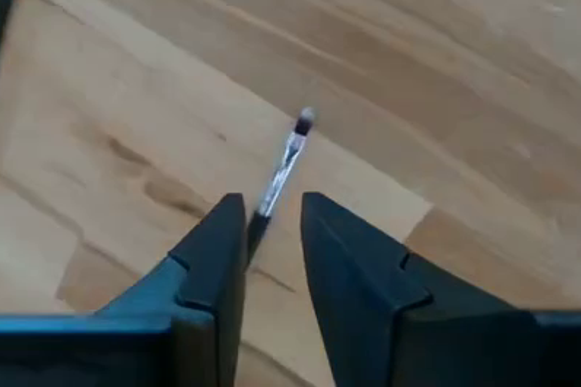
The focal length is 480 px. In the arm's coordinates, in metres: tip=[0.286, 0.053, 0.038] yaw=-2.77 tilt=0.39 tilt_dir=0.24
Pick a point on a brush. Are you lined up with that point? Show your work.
Brush: pixel (281, 175)
Going straight down, the gripper lands at: (324, 146)
Error right in the picture ≈ -0.014 m
Error up in the picture ≈ -0.012 m
Picture right, in the arm's axes = (cos(yaw), sin(yaw)) = (cos(-2.77), sin(-2.77)) = (-0.932, -0.363)
Picture up, in the arm's axes = (-sin(yaw), cos(yaw)) = (0.363, -0.932)
Move = error right * picture right + error up * picture up = -0.014 * (-0.932, -0.363) + (-0.012) * (0.363, -0.932) = (0.009, 0.016) m
Target = tip + move = (0.286, 0.053) + (0.009, 0.016) = (0.295, 0.069) m
Length of the move = sqrt(0.009^2 + 0.016^2) = 0.018 m
Lined up (within 0.02 m)? 0.018 < 0.02, so yes
